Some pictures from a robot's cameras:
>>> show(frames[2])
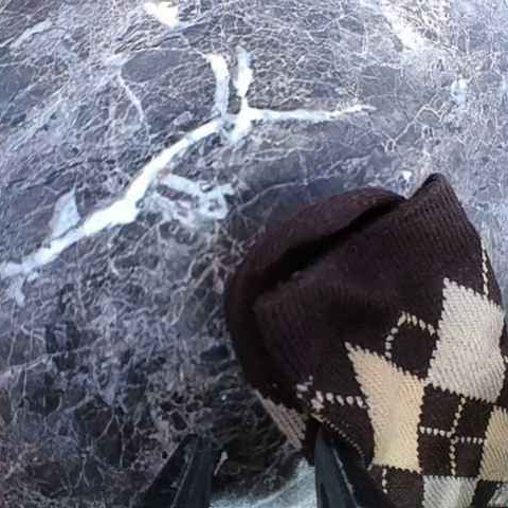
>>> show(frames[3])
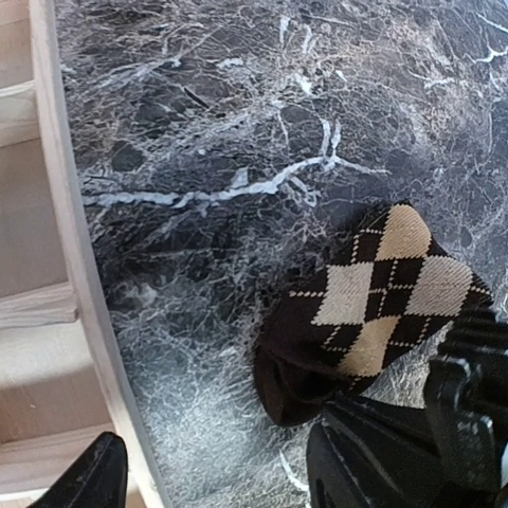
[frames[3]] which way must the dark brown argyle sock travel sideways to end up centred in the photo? left
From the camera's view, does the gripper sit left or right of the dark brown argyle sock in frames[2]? left
